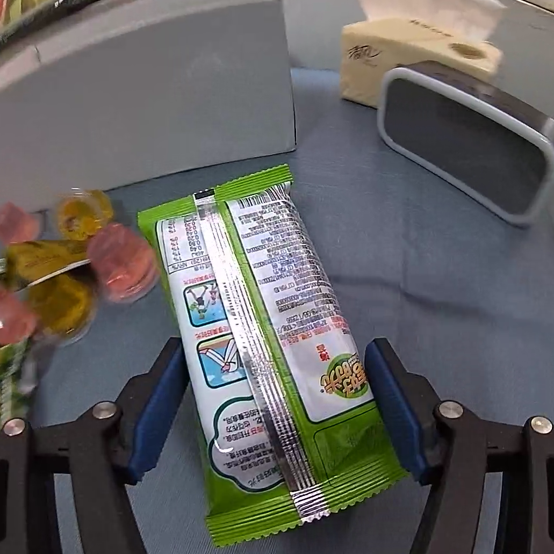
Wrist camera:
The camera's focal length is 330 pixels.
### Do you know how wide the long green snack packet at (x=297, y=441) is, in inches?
In reality, the long green snack packet at (x=297, y=441) is 2.2 inches wide.

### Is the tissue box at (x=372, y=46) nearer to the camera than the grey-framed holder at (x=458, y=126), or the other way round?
Between the grey-framed holder at (x=458, y=126) and the tissue box at (x=372, y=46), the one closer to the camera is the grey-framed holder.

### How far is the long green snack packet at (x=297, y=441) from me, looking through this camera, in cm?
The distance from the camera to the long green snack packet at (x=297, y=441) is 9.1 centimetres.

